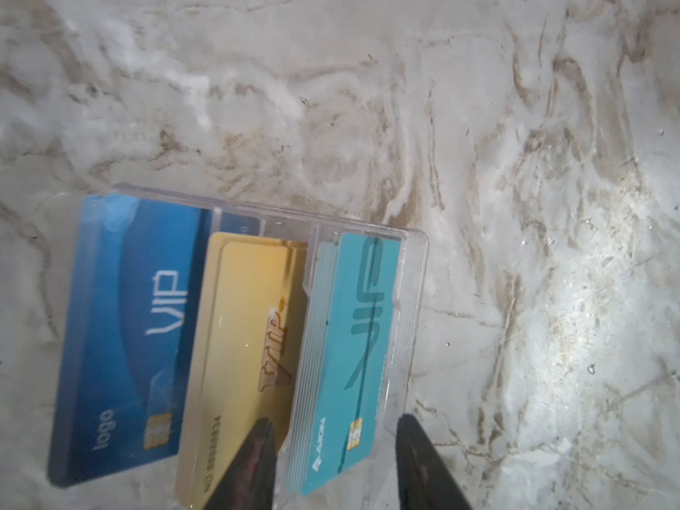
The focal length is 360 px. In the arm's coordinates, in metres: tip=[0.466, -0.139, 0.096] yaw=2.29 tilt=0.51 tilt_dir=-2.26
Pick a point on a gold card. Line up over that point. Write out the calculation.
Gold card: pixel (239, 342)
Spot straight below the gripper: (340, 388)
Gap right in the image ≈ -0.034 m
Gap up in the image ≈ 0.018 m
Image right, in the arm's axes = (cos(yaw), sin(yaw)) = (cos(2.29), sin(2.29)) = (-0.659, 0.752)
Image up, in the arm's axes = (-sin(yaw), cos(yaw)) = (-0.752, -0.659)
Move = gap right × image right + gap up × image up = -0.034 × (-0.659, 0.752) + 0.018 × (-0.752, -0.659) = (0.009, -0.037) m
Target = tip + move = (0.466, -0.139) + (0.009, -0.037) = (0.475, -0.176) m
Length of the move = √(0.009² + (-0.037)²) = 0.038 m
Lined up before moving (within 0.02 m)? 0.038 ≥ 0.02, so no
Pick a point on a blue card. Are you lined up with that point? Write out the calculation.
Blue card: pixel (123, 332)
Spot straight below the gripper: (340, 388)
Gap right in the image ≈ -0.069 m
Gap up in the image ≈ 0.023 m
Image right, in the arm's axes = (cos(yaw), sin(yaw)) = (cos(2.29), sin(2.29)) = (-0.659, 0.752)
Image up, in the arm's axes = (-sin(yaw), cos(yaw)) = (-0.752, -0.659)
Move = gap right × image right + gap up × image up = -0.069 × (-0.659, 0.752) + 0.023 × (-0.752, -0.659) = (0.028, -0.067) m
Target = tip + move = (0.466, -0.139) + (0.028, -0.067) = (0.494, -0.206) m
Length of the move = √(0.028² + (-0.067)²) = 0.073 m
Lined up (within 0.02 m)? 0.073 ≥ 0.02, so no
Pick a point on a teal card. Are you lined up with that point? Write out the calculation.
Teal card: pixel (350, 342)
Spot straight below the gripper: (340, 388)
Gap right in the image ≈ 0.003 m
Gap up in the image ≈ 0.014 m
Image right, in the arm's axes = (cos(yaw), sin(yaw)) = (cos(2.29), sin(2.29)) = (-0.659, 0.752)
Image up, in the arm's axes = (-sin(yaw), cos(yaw)) = (-0.752, -0.659)
Move = gap right × image right + gap up × image up = 0.003 × (-0.659, 0.752) + 0.014 × (-0.752, -0.659) = (-0.013, -0.007) m
Target = tip + move = (0.466, -0.139) + (-0.013, -0.007) = (0.453, -0.146) m
Length of the move = √((-0.013)² + (-0.007)²) = 0.015 m
Lined up (within 0.02 m)? 0.015 < 0.02, so yes
